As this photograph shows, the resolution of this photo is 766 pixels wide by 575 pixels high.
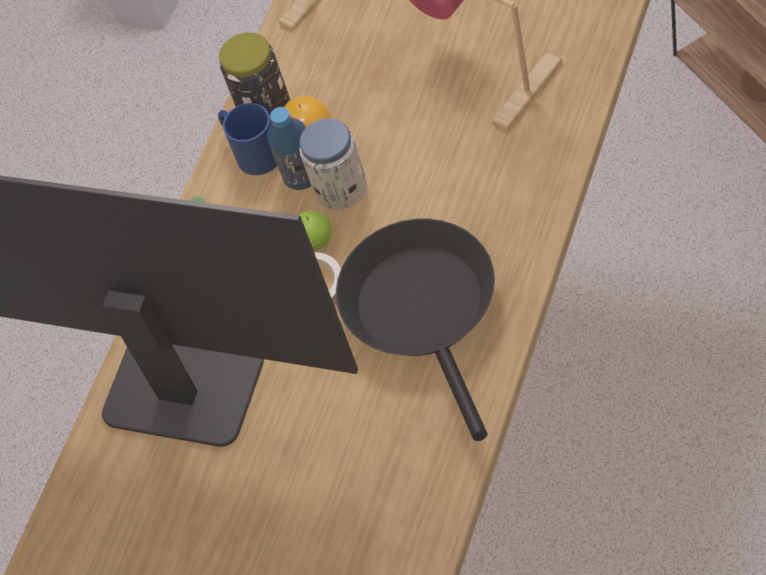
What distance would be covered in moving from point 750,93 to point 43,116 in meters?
1.57

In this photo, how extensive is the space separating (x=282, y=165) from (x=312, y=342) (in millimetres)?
460

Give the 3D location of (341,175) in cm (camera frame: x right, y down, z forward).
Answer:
(-6.4, -17.2, 256.9)

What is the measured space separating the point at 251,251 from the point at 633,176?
151.7cm

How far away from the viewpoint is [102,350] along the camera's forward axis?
343.7 cm

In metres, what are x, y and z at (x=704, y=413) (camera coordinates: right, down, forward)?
(0.599, 0.234, 3.127)

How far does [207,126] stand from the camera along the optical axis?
3.71 meters

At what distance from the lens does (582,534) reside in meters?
3.04

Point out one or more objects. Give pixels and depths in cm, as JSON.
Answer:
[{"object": "monitor", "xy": [170, 298], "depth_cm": 226.7}, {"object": "bottle", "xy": [288, 148], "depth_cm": 259.1}]

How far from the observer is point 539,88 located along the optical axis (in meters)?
2.70

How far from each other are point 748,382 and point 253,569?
3.941 ft

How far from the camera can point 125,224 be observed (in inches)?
83.59

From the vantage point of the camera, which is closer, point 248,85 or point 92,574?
point 92,574

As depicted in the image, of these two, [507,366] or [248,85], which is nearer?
[507,366]

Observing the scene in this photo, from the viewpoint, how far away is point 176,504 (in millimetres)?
2419

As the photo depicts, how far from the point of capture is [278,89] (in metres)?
2.71

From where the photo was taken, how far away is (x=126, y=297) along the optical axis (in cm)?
228.3
